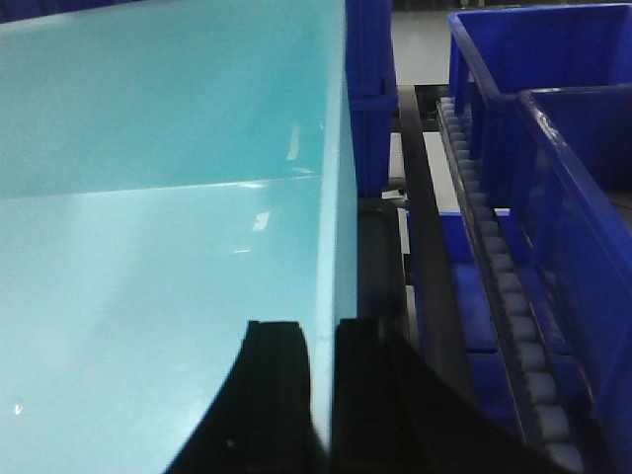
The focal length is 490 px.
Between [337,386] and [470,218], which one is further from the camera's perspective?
[470,218]

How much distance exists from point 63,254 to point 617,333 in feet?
1.243

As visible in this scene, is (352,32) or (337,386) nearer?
(337,386)

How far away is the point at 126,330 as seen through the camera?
22.0 cm

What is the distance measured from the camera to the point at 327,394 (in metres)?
0.091

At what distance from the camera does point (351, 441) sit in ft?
0.253

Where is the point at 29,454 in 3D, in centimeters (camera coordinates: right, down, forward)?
(-11.9, 9.8, 20.5)

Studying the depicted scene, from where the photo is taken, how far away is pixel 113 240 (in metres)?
0.240

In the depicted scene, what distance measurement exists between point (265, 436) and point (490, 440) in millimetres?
33

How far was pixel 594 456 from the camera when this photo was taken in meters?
0.390

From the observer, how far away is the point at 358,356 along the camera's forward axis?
0.329ft

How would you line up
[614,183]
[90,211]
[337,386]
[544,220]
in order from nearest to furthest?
[337,386] < [90,211] < [544,220] < [614,183]

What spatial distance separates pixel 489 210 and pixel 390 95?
0.229 metres

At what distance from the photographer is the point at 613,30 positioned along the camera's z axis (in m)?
0.890

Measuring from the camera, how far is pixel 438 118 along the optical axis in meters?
0.958

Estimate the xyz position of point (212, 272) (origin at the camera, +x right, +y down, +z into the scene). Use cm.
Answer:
(-4.6, 2.4, 22.3)

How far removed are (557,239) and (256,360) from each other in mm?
466

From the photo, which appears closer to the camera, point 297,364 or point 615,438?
point 297,364

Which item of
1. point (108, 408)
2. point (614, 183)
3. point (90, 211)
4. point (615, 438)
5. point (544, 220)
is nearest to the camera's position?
point (108, 408)

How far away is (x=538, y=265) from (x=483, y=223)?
14.2 cm

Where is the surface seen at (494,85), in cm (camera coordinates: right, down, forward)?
(22.9, -17.3, 62.5)

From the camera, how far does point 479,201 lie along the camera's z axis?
2.317ft

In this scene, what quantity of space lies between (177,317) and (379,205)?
0.459m
